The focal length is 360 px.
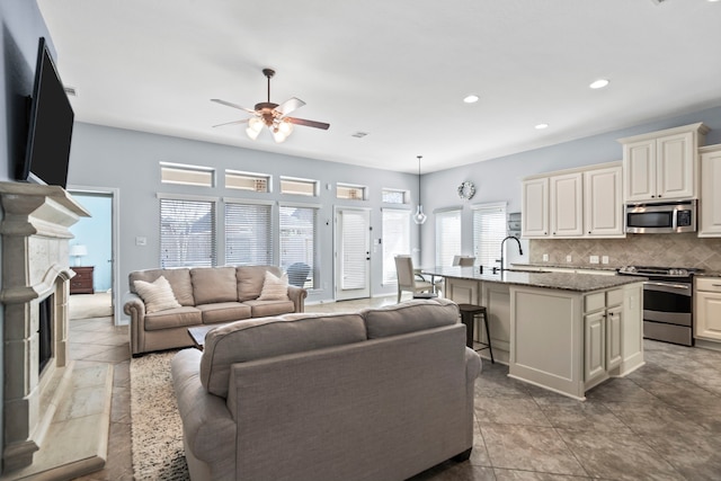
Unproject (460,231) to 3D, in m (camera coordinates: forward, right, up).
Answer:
(7.70, 2.13, 0.19)

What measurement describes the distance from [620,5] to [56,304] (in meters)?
5.06

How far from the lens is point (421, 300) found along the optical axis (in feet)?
6.70

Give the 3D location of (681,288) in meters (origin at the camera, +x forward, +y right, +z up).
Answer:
(4.24, 3.78, -0.57)

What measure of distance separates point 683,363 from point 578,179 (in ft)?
8.92

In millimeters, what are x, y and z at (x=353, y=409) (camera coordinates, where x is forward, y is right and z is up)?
(1562, -32, -734)

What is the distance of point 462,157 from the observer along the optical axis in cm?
706

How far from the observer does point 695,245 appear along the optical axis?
4.54 metres

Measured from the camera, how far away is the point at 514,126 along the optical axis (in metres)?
5.26

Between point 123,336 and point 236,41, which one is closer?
point 236,41

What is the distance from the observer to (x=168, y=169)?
584 centimetres

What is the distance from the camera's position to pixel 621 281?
3.13m

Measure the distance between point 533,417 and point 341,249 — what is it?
5.30 m

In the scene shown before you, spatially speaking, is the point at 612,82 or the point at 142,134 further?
the point at 142,134

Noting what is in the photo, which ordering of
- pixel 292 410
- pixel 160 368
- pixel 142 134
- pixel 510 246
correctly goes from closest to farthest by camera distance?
1. pixel 292 410
2. pixel 160 368
3. pixel 142 134
4. pixel 510 246

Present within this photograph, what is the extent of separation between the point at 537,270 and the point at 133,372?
5.46 m

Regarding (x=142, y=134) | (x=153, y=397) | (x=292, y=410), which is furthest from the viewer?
(x=142, y=134)

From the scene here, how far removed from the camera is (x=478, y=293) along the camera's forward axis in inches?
151

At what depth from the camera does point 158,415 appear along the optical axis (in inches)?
101

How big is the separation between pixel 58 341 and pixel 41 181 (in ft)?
5.04

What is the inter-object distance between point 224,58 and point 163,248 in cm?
354

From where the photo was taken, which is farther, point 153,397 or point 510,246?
point 510,246

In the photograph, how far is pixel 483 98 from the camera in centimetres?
425
